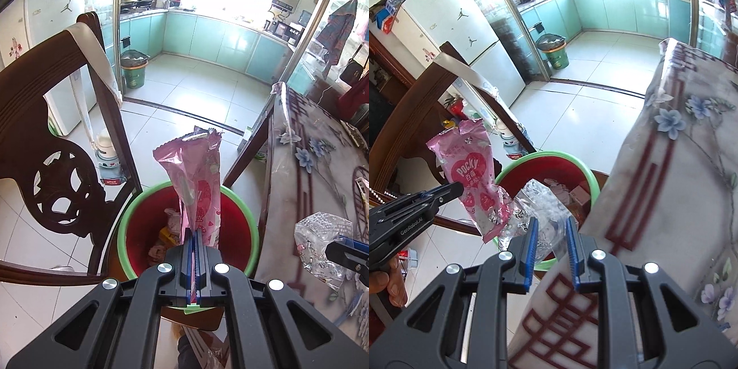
> Where along the depth axis is the spot at (x=336, y=155), counting from the camera? Use a full sentence.
Judging by eye, the spot at (x=336, y=155) is 35.0 centimeters from the camera.
> the depth at the pink Pocky wrapper at (x=196, y=175)? Use a full sentence.
The pink Pocky wrapper at (x=196, y=175) lies at roughly 11.7 centimeters from the camera.
> Where along the depth axis is the red bin at (x=238, y=215), counting from the camera? Use a full sentence.
The red bin at (x=238, y=215) is at a depth of 32.4 centimeters.
